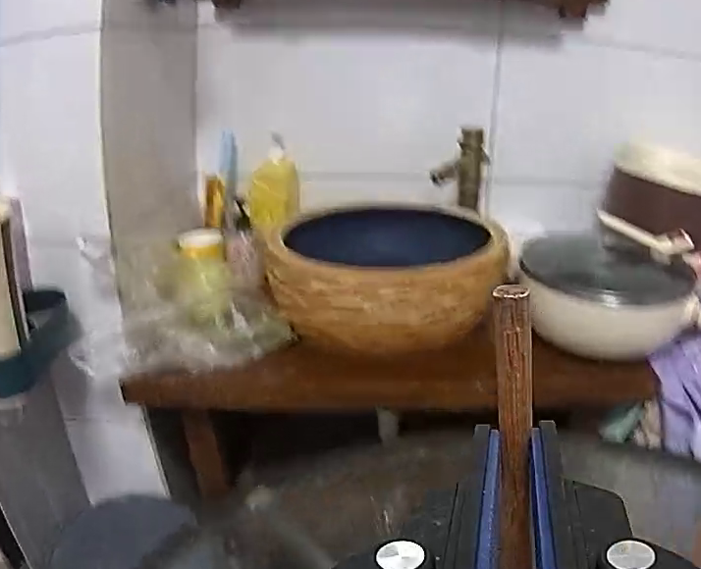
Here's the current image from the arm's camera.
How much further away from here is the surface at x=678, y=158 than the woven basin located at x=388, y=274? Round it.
13 centimeters.

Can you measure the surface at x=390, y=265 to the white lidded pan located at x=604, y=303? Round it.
41 centimeters.

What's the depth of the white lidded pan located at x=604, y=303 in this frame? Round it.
77 centimeters.

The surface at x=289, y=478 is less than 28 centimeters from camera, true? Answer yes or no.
No.

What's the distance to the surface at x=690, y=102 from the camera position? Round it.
107 centimeters.

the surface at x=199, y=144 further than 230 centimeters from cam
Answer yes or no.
No.

